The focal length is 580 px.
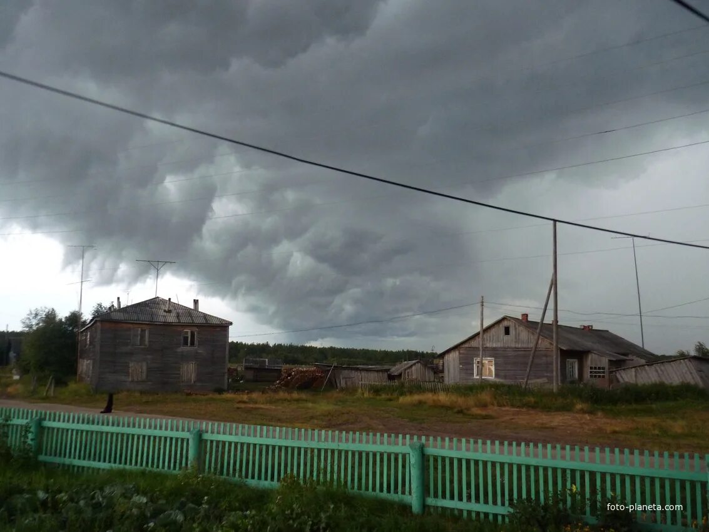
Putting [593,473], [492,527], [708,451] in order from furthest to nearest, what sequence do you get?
[708,451], [593,473], [492,527]

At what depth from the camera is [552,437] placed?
18219 millimetres

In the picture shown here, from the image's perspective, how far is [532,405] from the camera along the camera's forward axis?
94.6ft

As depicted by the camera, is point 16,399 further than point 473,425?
Yes

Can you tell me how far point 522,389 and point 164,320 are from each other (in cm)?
2582

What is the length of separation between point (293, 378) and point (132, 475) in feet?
139

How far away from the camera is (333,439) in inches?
360

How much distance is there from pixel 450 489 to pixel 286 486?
256 cm

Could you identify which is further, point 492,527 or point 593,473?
point 593,473

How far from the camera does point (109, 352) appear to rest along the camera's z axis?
41.1 m

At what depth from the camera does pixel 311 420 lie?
22703 millimetres

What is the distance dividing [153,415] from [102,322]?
65.4 feet

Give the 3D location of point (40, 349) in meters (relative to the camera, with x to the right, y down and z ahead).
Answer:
(-24.47, 6.51, 45.56)

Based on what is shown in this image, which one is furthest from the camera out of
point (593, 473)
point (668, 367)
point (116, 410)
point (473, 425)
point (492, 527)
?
point (668, 367)

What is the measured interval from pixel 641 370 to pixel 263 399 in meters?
24.8

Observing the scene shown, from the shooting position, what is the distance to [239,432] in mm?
9875

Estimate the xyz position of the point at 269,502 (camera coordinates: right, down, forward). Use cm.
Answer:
(-121, 337, 834)

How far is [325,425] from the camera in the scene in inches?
822

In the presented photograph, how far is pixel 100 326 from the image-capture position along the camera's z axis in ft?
134

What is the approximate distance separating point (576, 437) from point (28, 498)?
51.1ft

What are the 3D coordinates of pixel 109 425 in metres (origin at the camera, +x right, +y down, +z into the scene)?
(-4.58, 2.99, 10.95)

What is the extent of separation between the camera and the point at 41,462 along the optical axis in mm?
11266

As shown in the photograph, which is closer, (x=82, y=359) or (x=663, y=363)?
(x=663, y=363)
